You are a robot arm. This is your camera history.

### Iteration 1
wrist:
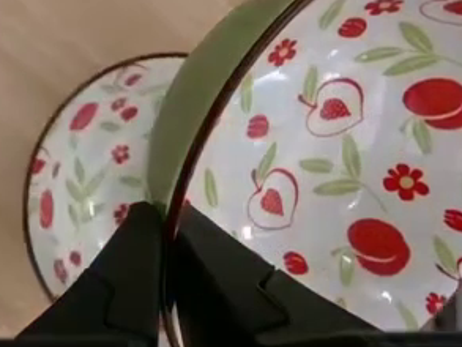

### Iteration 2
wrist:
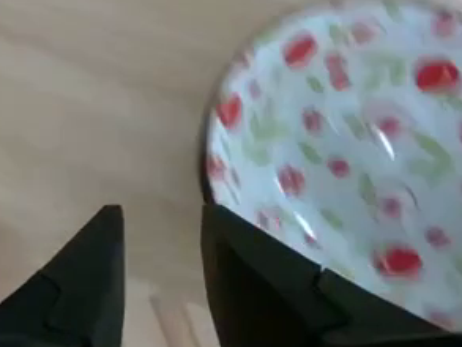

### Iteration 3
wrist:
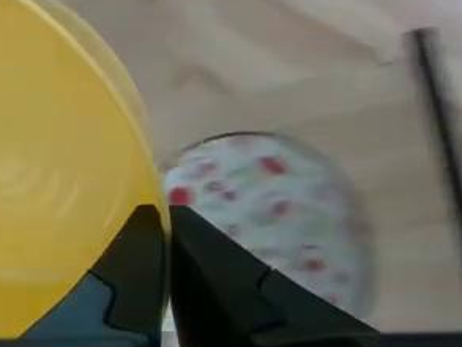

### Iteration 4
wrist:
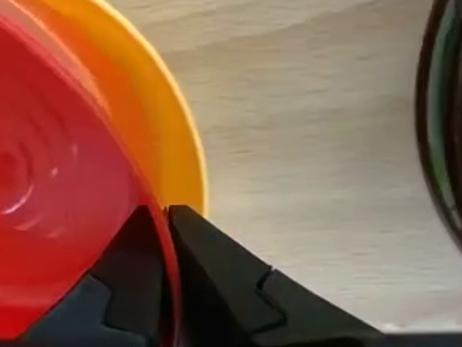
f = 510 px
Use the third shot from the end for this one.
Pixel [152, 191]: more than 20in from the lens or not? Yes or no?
no
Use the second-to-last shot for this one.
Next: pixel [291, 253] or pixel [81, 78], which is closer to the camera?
pixel [81, 78]
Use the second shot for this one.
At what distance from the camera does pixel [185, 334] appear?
16.2in
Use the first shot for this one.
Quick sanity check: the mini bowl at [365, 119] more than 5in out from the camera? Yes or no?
yes
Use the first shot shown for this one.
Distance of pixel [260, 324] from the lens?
2.6in
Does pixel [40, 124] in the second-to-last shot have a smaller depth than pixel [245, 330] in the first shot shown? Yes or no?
no
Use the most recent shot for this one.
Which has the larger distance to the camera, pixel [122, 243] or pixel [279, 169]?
pixel [279, 169]
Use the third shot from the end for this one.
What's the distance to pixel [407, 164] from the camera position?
9.5in
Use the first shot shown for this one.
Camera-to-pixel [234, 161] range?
6.0in
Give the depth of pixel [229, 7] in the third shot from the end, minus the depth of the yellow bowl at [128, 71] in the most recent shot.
4.7in
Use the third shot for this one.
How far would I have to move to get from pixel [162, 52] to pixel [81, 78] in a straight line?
17.3in
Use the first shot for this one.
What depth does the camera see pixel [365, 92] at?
6.6in
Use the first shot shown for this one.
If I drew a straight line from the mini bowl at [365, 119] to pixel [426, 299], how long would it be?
2.3in
